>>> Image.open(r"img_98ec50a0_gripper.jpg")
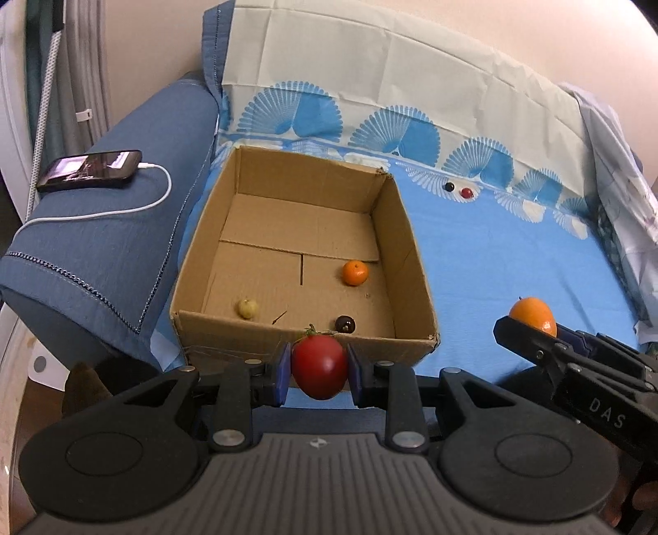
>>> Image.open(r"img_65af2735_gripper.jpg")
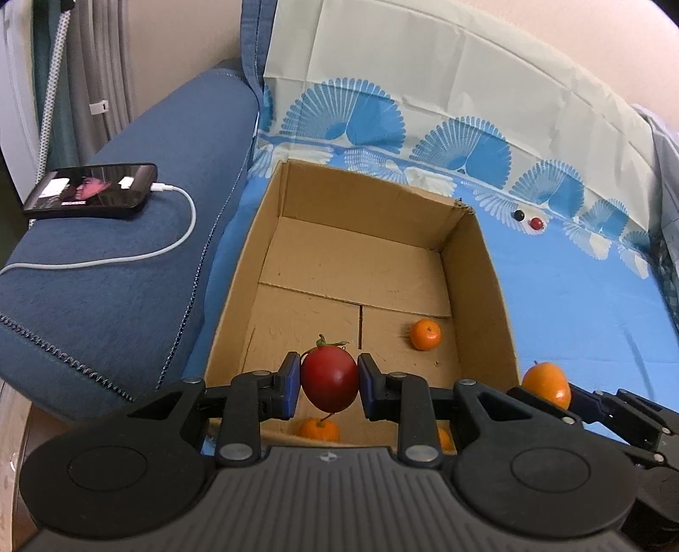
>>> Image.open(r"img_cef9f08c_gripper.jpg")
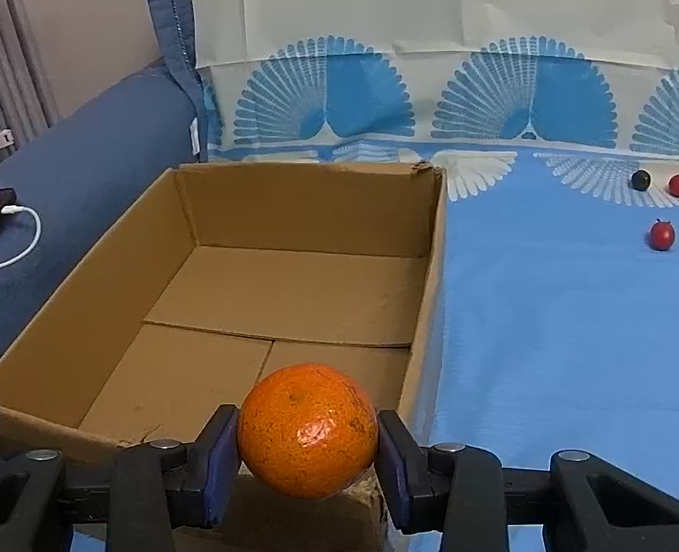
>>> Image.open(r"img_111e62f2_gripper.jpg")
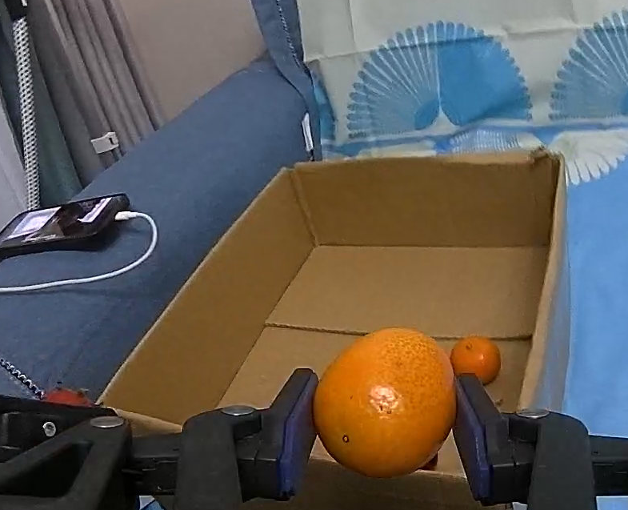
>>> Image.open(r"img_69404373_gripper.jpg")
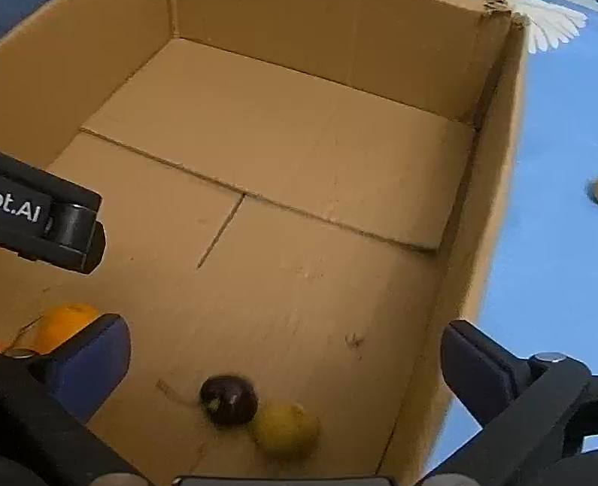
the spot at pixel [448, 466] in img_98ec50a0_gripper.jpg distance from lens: 0.05 m
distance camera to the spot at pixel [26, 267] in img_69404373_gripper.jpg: 0.31 m
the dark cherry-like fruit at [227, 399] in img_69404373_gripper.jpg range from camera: 0.25 m
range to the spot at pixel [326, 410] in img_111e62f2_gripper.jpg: 0.13 m
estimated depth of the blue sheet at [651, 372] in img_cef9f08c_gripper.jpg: 0.43 m
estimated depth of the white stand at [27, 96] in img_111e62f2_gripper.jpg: 0.88 m
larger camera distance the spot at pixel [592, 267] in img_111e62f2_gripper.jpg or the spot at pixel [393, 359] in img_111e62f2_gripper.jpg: the spot at pixel [592, 267] in img_111e62f2_gripper.jpg
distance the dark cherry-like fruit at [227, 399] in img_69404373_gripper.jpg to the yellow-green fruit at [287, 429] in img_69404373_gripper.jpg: 0.03 m
